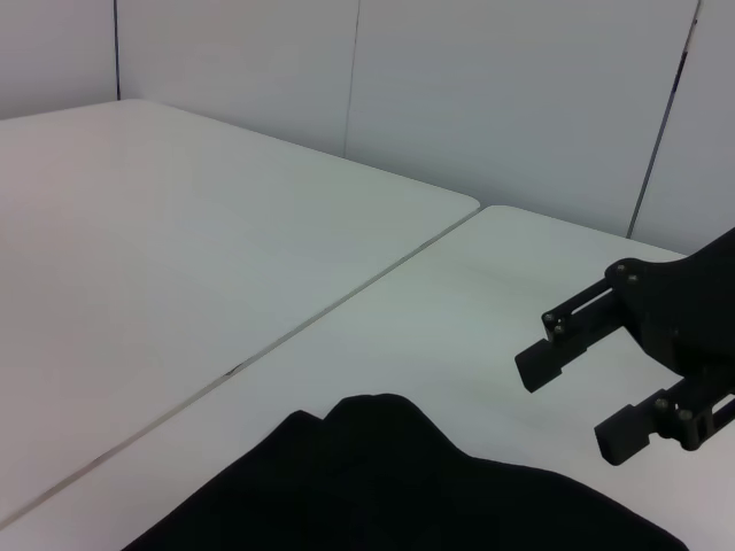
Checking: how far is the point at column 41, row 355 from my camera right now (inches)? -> 18.6 inches
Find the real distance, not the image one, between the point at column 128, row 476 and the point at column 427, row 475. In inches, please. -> 6.5 inches
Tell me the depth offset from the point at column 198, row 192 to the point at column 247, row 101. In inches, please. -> 9.1 inches
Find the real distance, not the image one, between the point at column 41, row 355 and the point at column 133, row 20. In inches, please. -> 28.5 inches
